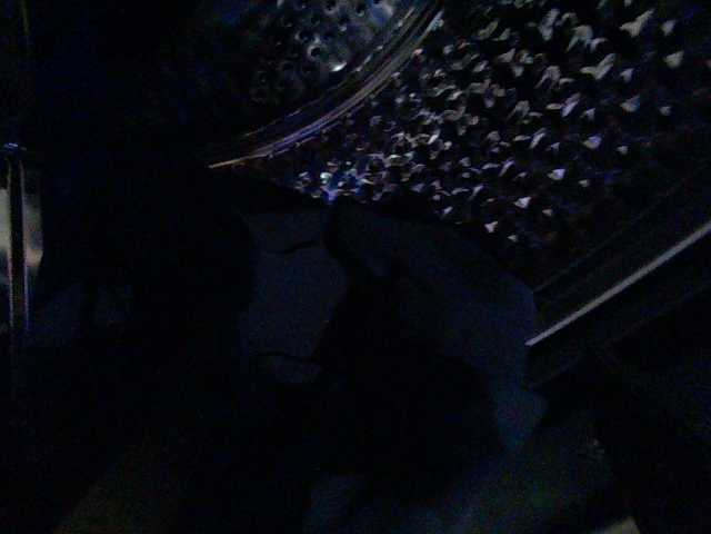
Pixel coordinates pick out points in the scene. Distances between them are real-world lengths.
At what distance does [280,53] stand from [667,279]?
0.390 metres

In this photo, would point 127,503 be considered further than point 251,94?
No

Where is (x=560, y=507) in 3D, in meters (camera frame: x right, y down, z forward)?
(0.095, 0.109, 0.204)

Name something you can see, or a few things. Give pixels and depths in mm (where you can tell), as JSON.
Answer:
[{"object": "clothes", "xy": [299, 302]}, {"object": "drum wall", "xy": [523, 122], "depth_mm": 351}]

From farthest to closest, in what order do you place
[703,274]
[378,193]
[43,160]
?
1. [378,193]
2. [43,160]
3. [703,274]

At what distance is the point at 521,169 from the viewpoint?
0.347m

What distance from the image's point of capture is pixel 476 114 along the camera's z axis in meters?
0.380

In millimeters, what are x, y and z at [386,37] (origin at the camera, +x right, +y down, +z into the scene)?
(32, -240, 448)

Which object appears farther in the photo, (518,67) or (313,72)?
(313,72)

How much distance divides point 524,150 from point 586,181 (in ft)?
0.183

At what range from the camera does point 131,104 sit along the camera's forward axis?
38.8 cm

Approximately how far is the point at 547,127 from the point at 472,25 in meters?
0.130

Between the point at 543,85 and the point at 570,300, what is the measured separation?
19.8 centimetres

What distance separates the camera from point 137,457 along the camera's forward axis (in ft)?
0.225

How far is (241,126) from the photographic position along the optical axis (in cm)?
45.9

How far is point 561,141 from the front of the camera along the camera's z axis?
32.9cm

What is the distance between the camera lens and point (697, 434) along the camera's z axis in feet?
0.231

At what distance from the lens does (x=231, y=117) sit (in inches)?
17.63
